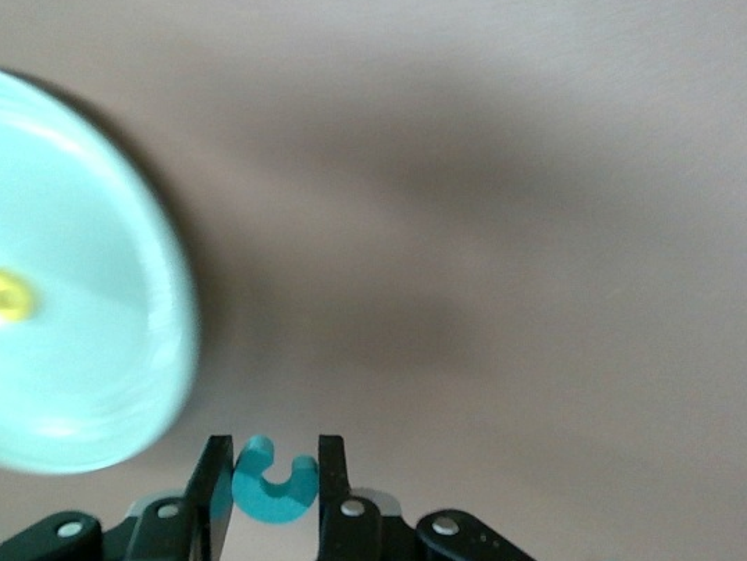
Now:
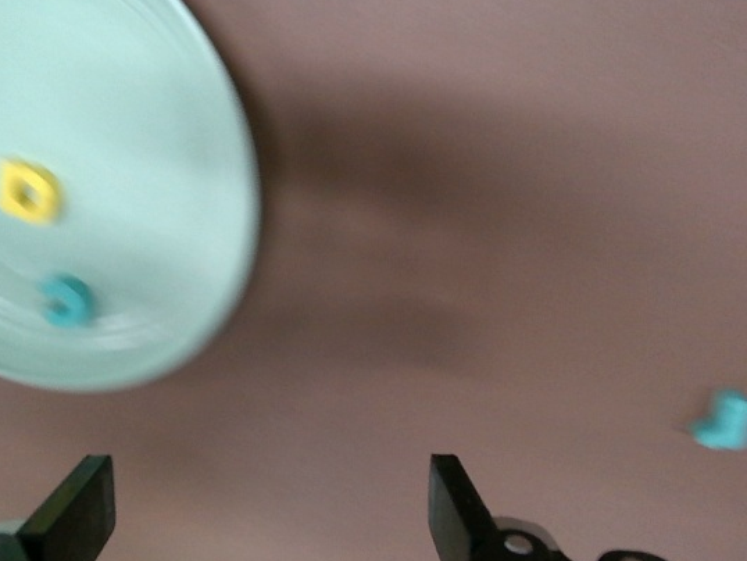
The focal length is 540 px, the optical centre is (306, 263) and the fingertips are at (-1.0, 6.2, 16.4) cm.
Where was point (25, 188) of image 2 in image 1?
[5, 294]
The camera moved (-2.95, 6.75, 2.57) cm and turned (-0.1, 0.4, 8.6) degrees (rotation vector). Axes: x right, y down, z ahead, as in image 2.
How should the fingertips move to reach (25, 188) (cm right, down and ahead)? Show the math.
Same point in image 1: (5, 294)
Lens distortion: small
Without the rotation = (5, 294) rotated by (0.1, -0.4, -8.6) degrees = (8, 338)
Disparity in y = 338 - 188 = 150 px
Pixels from centre = 338 - 263 = 75 px
Depth = (focal length · move down - pixels from centre · move ahead) / disparity = (540 · 6.75 - 75 · 2.57) / 150 = (3645 - 192.75) / 150 = 3452.25 / 150 = 23.0 cm
Right of the camera = (x - centre x) · depth / focal length = (25 - 306) · 23.0 / 540 = -12.0 cm
Down from the camera = (y - centre y) · depth / focal length = (188 - 263) · 23.0 / 540 = -3.2 cm
From the fingertips = (right, down, depth) - fingertips = (-12.0, -3.2, 23.0) - (-1.0, 6.2, 16.4) = (-11.0, -9.4, 6.6) cm
Would the fingertips close on that exact spot? no
